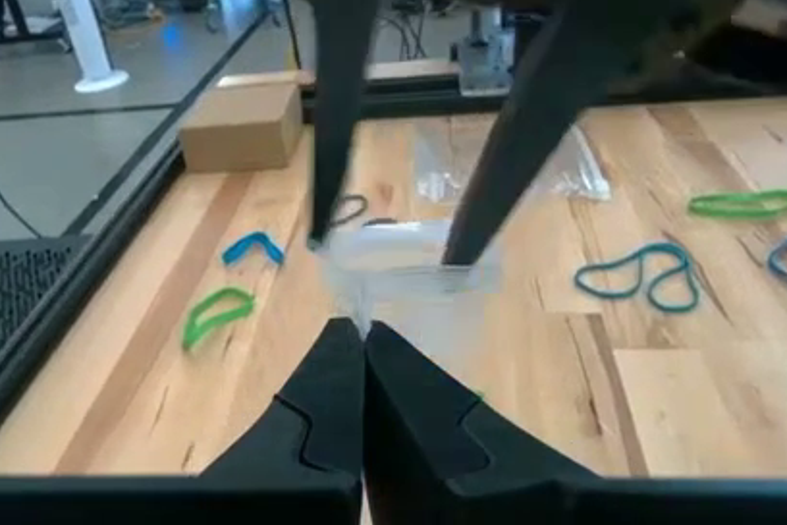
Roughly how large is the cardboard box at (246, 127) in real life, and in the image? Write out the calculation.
True size ≈ 11.7 cm
Edges: (182, 127), (299, 127)
Size in pixels = 299 − 182 = 117 px
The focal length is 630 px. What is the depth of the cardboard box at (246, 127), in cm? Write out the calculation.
Depth = focal length × true size ÷ size in pixels = 630 × 11.7 ÷ 117 = 63.0 cm
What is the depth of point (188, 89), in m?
3.194
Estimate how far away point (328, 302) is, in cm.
43.4
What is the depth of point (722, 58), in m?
0.159
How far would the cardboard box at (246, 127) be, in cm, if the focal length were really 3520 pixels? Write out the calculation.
Depth = focal length × true size ÷ size in pixels = 3520 × 11.7 ÷ 117 = 352.0 cm
